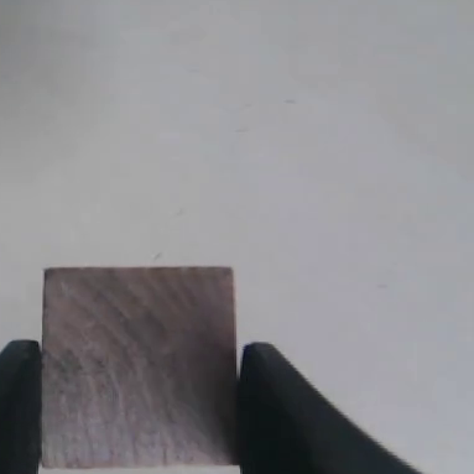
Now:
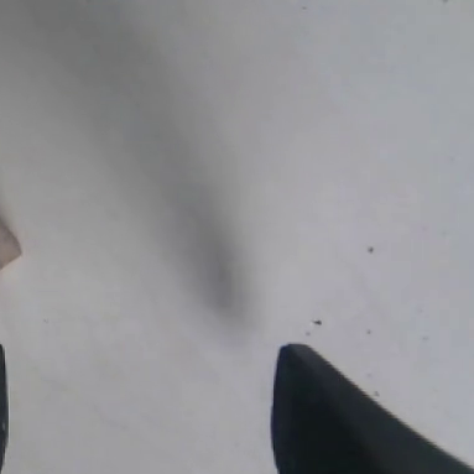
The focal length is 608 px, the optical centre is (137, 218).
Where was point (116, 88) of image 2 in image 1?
[35, 134]
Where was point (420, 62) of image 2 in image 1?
[200, 110]
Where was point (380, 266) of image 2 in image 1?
[193, 225]
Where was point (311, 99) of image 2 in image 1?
[144, 134]
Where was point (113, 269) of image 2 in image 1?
[41, 239]
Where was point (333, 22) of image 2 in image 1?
[151, 91]
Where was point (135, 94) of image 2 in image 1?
[46, 137]
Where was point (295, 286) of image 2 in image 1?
[147, 241]
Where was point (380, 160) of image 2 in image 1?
[185, 165]
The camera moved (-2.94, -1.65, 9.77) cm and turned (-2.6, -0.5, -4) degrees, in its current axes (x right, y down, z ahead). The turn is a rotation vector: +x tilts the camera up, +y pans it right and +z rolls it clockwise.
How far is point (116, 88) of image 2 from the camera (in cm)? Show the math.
Same point in image 1: (35, 134)
Lens distortion: small
With the camera's turn undone = (35, 134) rotated by (2.6, 0.5, 4) degrees = (47, 99)
Parallax in x = 47 - 116 = -69 px
Pixels from centre = 47 - 137 = -90 px
Depth = (focal length · move right - pixels from centre · move ahead) / parallax = (608 · (-2.94) - (-90) · 9.77) / (-69) = (-1787.52 - (-879.3)) / (-69) = -908.22 / (-69) = 13.2 cm
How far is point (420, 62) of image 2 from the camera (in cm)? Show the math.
Same point in image 1: (200, 110)
Lens distortion: small
With the camera's turn undone = (200, 110) rotated by (2.6, 0.5, 4) degrees = (214, 86)
Parallax in x = 214 - 420 = -206 px
Pixels from centre = 214 - 137 = 77 px
Depth = (focal length · move right - pixels from centre · move ahead) / parallax = (608 · (-2.94) - 77 · 9.77) / (-206) = (-1787.52 - 752.29) / (-206) = -2539.81 / (-206) = 12.3 cm
